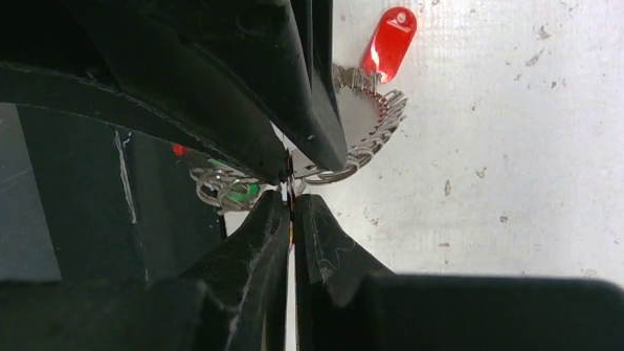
What's the depth to the red key seen at (397, 26)? -> It's about 27.9 cm away.
What does the red key seen at (397, 26) measure lengthwise? -> About 4.2 cm.
Does the red key seen at (397, 26) measure wider than 4 cm across? Yes or no? -> no
